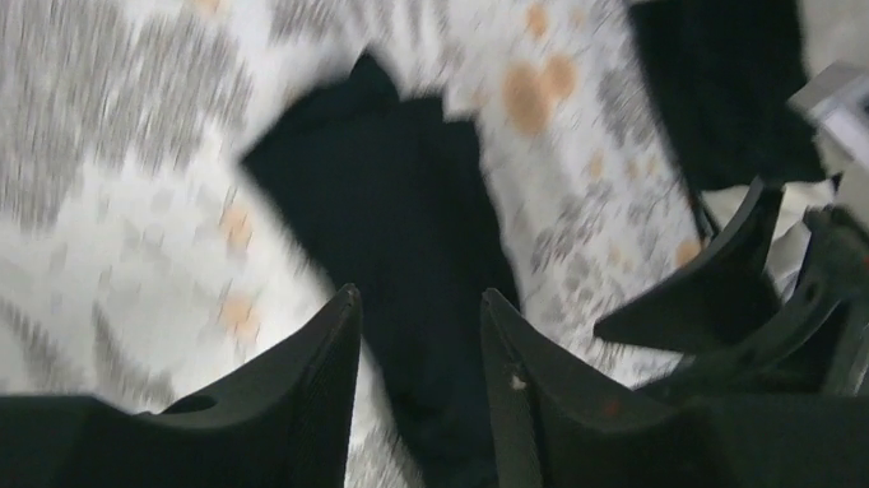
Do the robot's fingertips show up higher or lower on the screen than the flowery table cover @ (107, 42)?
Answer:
lower
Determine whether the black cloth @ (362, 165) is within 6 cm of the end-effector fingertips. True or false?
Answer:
false
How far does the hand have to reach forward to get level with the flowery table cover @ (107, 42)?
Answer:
3.7 in
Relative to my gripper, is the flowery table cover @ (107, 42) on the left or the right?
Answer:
left
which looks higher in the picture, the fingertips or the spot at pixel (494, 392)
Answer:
the fingertips
